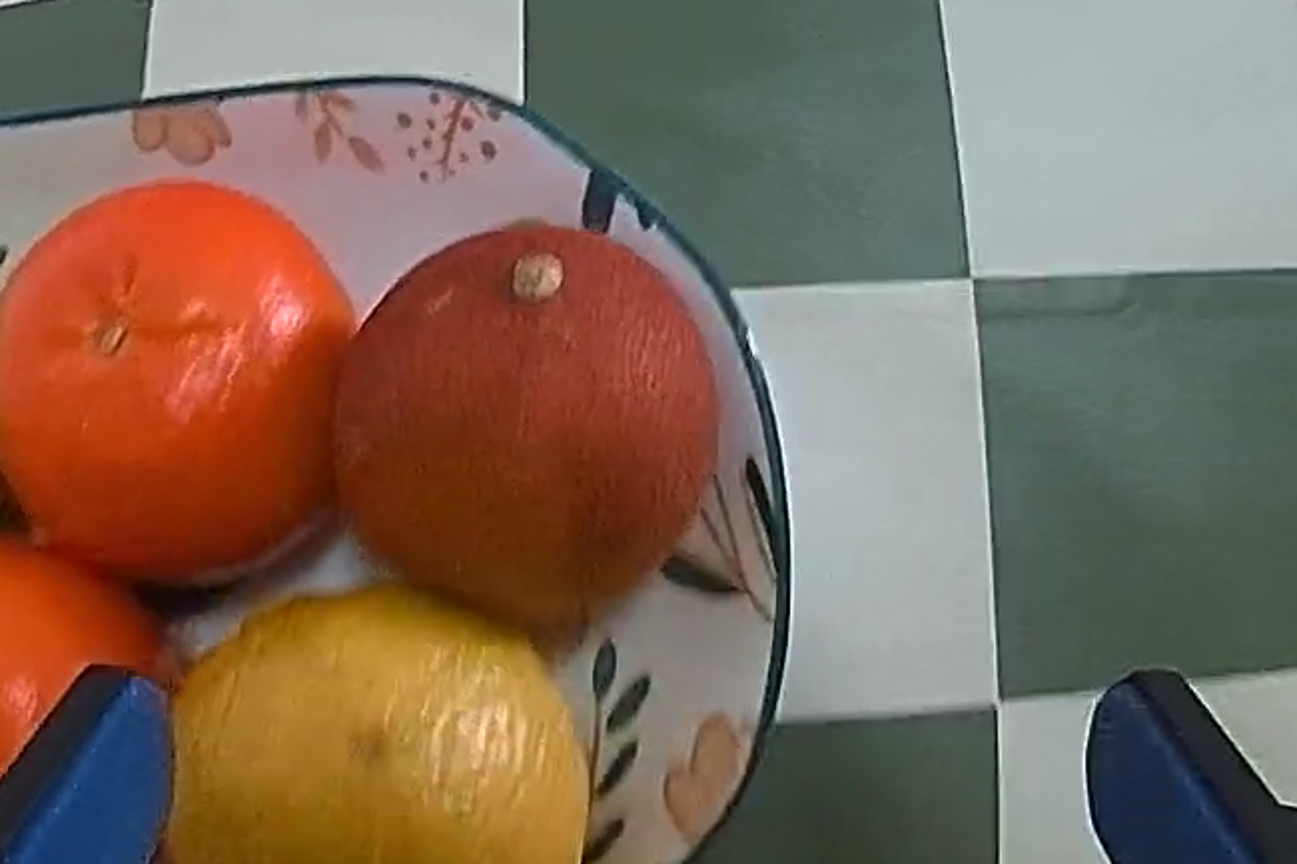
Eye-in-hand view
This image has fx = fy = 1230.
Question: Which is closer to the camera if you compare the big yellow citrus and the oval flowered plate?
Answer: the big yellow citrus

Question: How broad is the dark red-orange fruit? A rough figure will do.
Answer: 2 inches

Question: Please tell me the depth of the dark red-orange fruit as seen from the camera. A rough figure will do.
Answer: 6 inches

